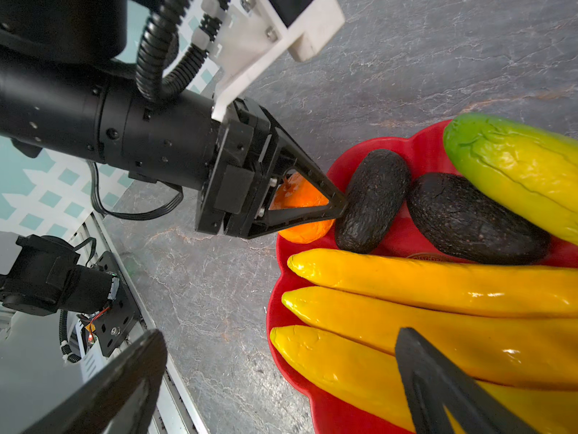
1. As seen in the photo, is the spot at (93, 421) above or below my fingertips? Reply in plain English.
The spot at (93, 421) appears below the fingertips in the photo.
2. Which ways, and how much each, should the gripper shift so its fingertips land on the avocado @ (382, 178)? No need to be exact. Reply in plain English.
Travel 86 millimetres right, 16 millimetres up and 129 millimetres forward.
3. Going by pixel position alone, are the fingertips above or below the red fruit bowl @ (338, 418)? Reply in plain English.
In the picture, the fingertips are above the red fruit bowl @ (338, 418).
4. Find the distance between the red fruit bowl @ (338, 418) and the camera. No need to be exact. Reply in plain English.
I'd estimate 161 millimetres.
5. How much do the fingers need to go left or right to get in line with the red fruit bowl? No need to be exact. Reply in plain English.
Should be 39 millimetres right.
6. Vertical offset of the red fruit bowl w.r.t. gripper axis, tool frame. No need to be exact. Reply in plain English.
102 millimetres down.
